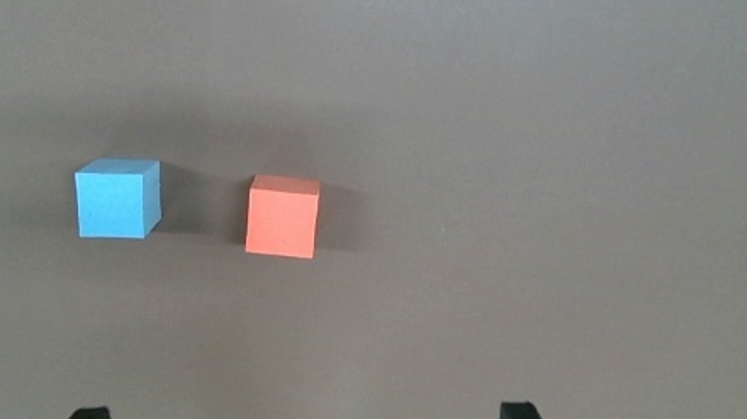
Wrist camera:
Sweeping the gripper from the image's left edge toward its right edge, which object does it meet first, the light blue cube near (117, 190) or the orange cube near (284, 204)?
the light blue cube

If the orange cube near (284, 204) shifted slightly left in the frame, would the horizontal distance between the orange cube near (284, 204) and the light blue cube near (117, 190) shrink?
yes

